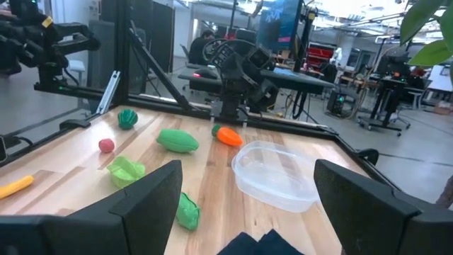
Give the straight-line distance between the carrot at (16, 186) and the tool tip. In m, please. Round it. 0.38 m
